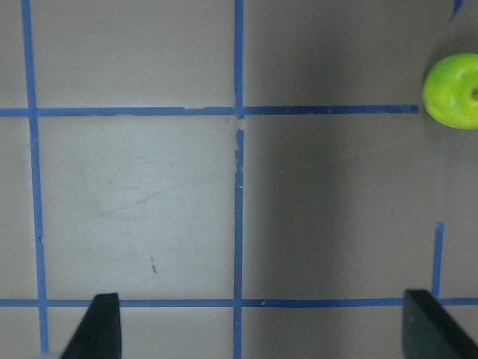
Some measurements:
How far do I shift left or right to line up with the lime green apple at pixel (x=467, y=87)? right: 23.0 cm
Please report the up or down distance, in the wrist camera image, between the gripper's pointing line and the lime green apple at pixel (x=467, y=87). up: 7.0 cm
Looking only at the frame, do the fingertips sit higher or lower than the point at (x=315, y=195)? lower
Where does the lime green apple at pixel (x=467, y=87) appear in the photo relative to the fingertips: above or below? above
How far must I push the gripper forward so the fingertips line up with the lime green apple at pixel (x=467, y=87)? 31.5 cm
